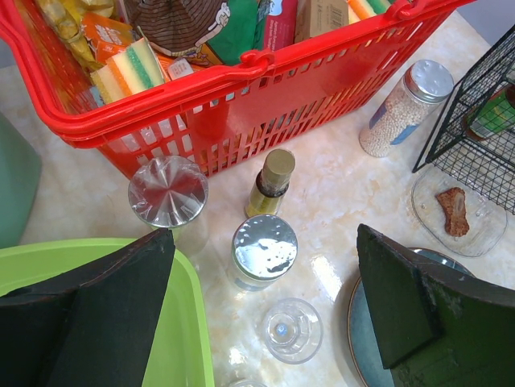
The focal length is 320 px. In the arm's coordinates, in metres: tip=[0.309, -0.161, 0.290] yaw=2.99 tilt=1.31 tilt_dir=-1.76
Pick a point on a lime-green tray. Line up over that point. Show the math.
Lime-green tray: at (179, 362)
Where the gripper would land: (238, 300)
Offset right in the picture ~ -0.064 m
Offset up in the picture ~ -0.069 m
Picture right, in the arm's axes = (cos(yaw), sin(yaw)) = (cos(2.99), sin(2.99)) = (-0.989, 0.151)
Picture up, in the arm's axes = (-sin(yaw), cos(yaw)) = (-0.151, -0.989)
Move = offset right * picture right + offset up * picture up = -0.064 * (-0.989, 0.151) + (-0.069) * (-0.151, -0.989) = (0.074, 0.059) m
New position = tip + move = (0.309, -0.161) + (0.074, 0.059) = (0.383, -0.102) m
Distance to move = sqrt(0.074**2 + 0.059**2) = 0.095 m
Already lined up (within 0.02 m)? 0.095 >= 0.02, so no
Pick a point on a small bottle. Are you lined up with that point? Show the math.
Small bottle: at (272, 181)
Where the gripper would land: (238, 300)
Offset right in the picture ~ 0.025 m
Offset up in the picture ~ 0.097 m
Picture right, in the arm's axes = (cos(yaw), sin(yaw)) = (cos(2.99), sin(2.99)) = (-0.989, 0.151)
Picture up, in the arm's axes = (-sin(yaw), cos(yaw)) = (-0.151, -0.989)
Move = offset right * picture right + offset up * picture up = 0.025 * (-0.989, 0.151) + 0.097 * (-0.151, -0.989) = (-0.039, -0.092) m
New position = tip + move = (0.309, -0.161) + (-0.039, -0.092) = (0.270, -0.253) m
Distance to move = sqrt((-0.039)**2 + (-0.092)**2) = 0.100 m
Lined up (within 0.02 m)? 0.100 >= 0.02, so no
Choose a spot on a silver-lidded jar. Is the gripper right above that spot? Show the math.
Silver-lidded jar: at (265, 245)
Where the gripper would land: (238, 300)
Offset right in the picture ~ 0.016 m
Offset up in the picture ~ 0.029 m
Picture right, in the arm's axes = (cos(yaw), sin(yaw)) = (cos(2.99), sin(2.99)) = (-0.989, 0.151)
Picture up, in the arm's axes = (-sin(yaw), cos(yaw)) = (-0.151, -0.989)
Move = offset right * picture right + offset up * picture up = 0.016 * (-0.989, 0.151) + 0.029 * (-0.151, -0.989) = (-0.020, -0.026) m
New position = tip + move = (0.309, -0.161) + (-0.020, -0.026) = (0.289, -0.187) m
Distance to move = sqrt((-0.020)**2 + (-0.026)**2) = 0.033 m
Lined up (within 0.02 m)? 0.033 >= 0.02, so no
